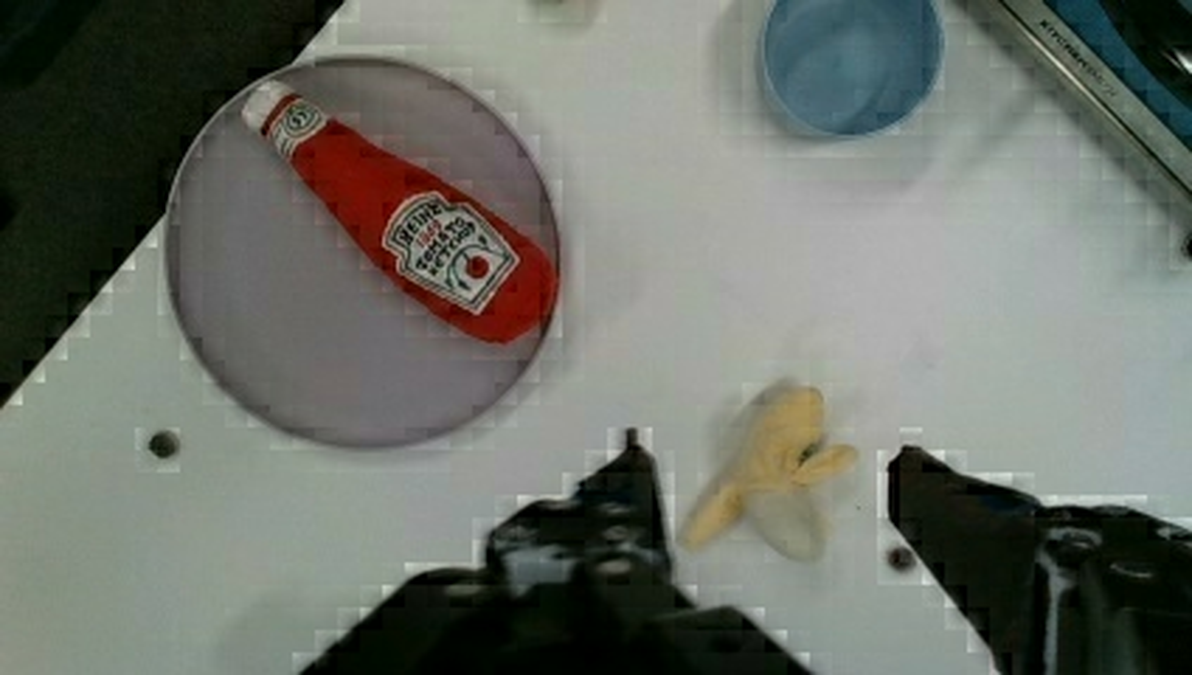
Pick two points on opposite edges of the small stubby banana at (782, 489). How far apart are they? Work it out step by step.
Real size ≈ 7.2 cm
Endpoints: (734, 455), (824, 518)
Size in pixels = √((824 - 734)² + (518 - 455)²) = 110 px
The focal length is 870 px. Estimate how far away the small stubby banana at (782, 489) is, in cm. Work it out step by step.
Distance from the camera = focal length · real size / size in pixels = 870 · 7.2 / 110 = 56.9 cm
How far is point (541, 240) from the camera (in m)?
0.561
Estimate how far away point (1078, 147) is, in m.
0.589
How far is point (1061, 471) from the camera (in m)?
0.580
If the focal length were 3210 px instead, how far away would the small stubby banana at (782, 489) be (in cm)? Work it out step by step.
Distance from the camera = focal length · real size / size in pixels = 3210 · 7.2 / 110 = 210.1 cm
